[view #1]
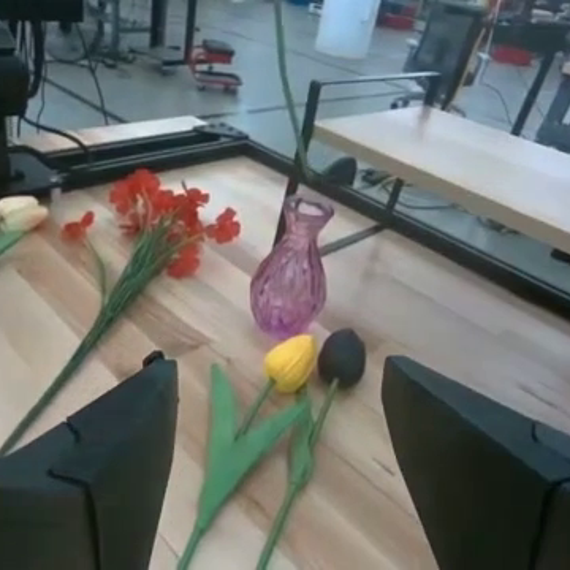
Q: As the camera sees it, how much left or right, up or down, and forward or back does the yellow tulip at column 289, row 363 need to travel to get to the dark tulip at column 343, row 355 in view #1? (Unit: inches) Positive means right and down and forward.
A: 1.6, -0.1, 0.6
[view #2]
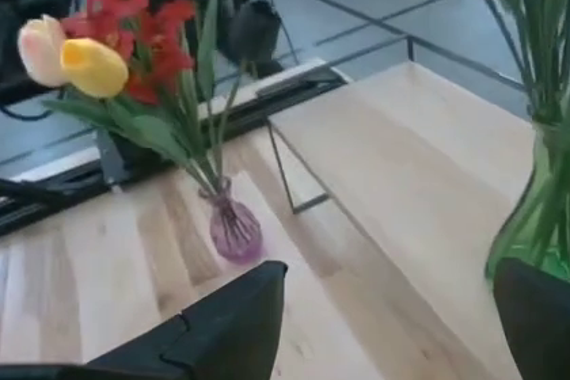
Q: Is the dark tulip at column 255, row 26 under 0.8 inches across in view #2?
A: No
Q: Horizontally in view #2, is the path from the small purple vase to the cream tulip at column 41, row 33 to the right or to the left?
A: left
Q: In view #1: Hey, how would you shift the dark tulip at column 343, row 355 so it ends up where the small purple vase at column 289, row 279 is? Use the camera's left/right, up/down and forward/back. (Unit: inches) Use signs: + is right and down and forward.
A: -1.5, -2.2, 0.8
